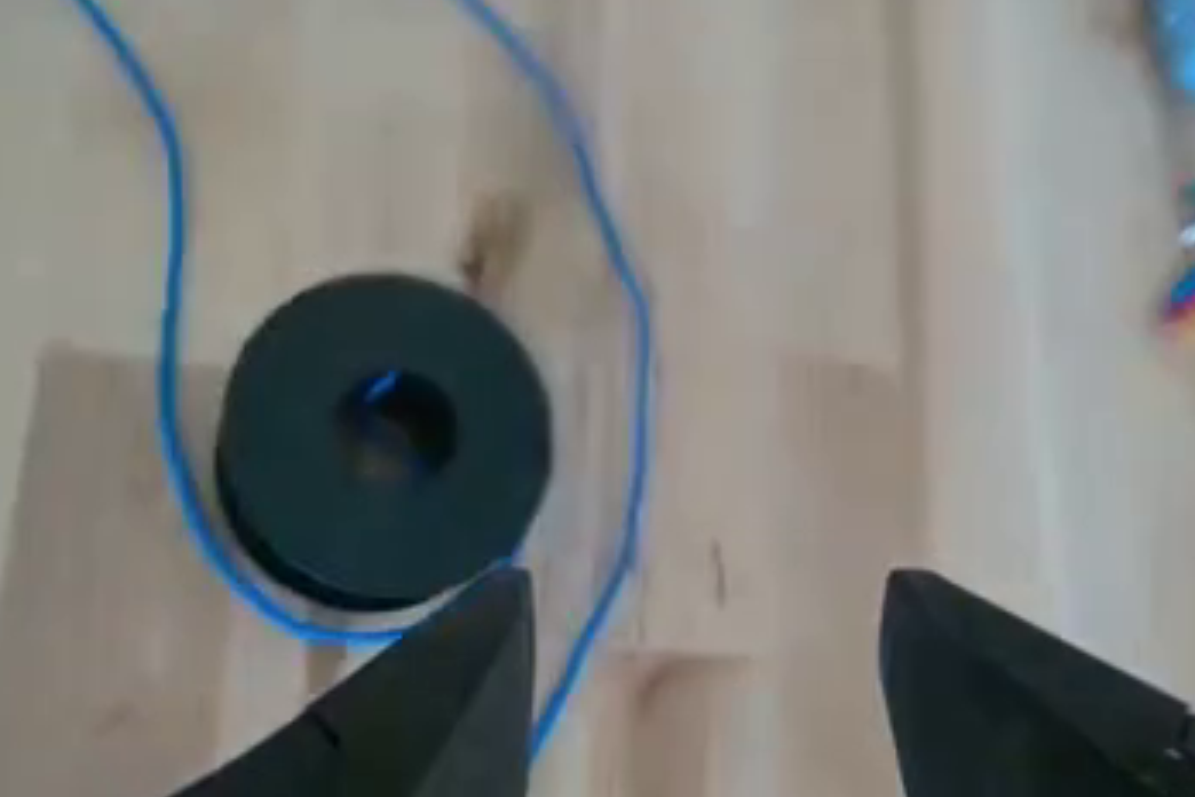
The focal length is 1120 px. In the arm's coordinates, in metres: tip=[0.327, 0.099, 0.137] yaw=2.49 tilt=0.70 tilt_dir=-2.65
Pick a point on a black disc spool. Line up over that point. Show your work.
Black disc spool: at (389, 420)
Where the gripper would land: (439, 690)
Error right in the picture ≈ -0.017 m
Error up in the picture ≈ 0.054 m
Picture right, in the arm's axes = (cos(yaw), sin(yaw)) = (cos(2.49), sin(2.49)) = (-0.795, 0.606)
Picture up, in the arm's axes = (-sin(yaw), cos(yaw)) = (-0.606, -0.795)
Move = error right × picture right + error up × picture up = -0.017 × (-0.795, 0.606) + 0.054 × (-0.606, -0.795) = (-0.019, -0.053) m
Target = tip + move = (0.327, 0.099) + (-0.019, -0.053) = (0.308, 0.046) m
Distance to move = √((-0.019)² + (-0.053)²) = 0.056 m
Already lined up (within 0.02 m)? 0.056 ≥ 0.02, so no
